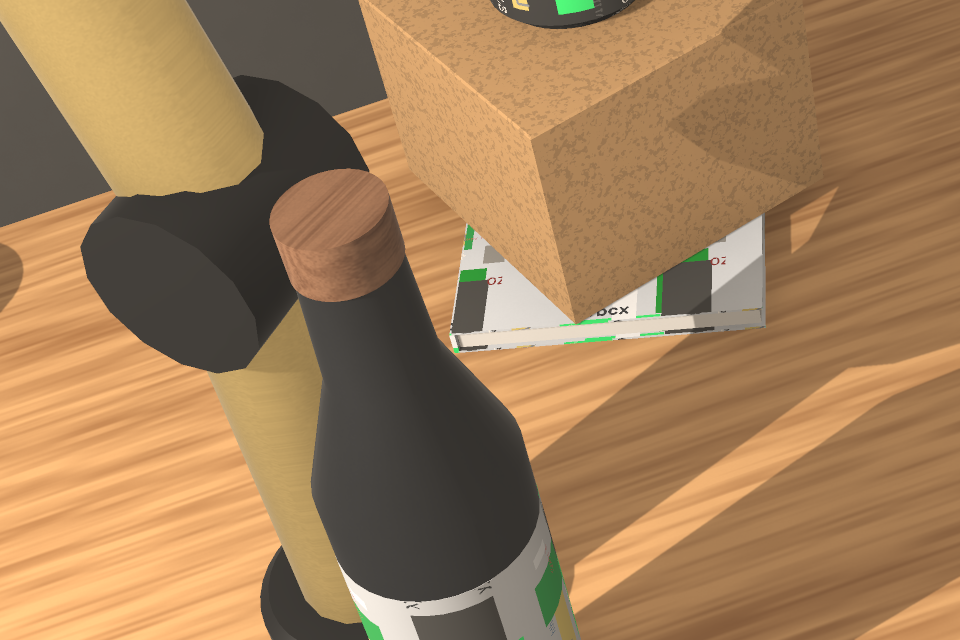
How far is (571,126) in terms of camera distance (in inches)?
27.64

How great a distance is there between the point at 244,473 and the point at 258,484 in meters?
0.142

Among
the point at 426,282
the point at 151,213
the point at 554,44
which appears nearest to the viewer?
the point at 151,213

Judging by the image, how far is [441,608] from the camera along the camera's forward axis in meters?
0.540

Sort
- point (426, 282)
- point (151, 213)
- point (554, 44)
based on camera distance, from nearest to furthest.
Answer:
point (151, 213) < point (554, 44) < point (426, 282)

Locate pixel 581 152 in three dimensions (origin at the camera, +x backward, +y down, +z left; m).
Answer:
(-0.711, -0.060, -0.036)

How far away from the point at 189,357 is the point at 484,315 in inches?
9.21

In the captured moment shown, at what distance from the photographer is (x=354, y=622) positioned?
64.3 cm

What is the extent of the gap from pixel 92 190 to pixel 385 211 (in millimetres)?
595

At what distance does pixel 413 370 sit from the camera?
504mm

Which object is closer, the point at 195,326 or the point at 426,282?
the point at 195,326

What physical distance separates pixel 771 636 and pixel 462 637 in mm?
141

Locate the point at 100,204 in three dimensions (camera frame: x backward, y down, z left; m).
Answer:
(-0.895, -0.052, 0.171)

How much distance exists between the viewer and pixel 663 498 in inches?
27.55

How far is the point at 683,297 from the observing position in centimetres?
75.6

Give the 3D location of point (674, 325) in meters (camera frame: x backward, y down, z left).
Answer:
(-0.757, 0.002, -0.074)

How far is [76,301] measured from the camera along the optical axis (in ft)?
2.783

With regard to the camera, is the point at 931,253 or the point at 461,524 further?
the point at 931,253

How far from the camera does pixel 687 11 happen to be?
729 millimetres

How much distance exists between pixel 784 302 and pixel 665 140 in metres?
0.081

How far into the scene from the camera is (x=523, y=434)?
73.7 centimetres

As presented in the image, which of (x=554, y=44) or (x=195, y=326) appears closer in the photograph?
(x=195, y=326)

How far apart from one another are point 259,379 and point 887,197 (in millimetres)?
323
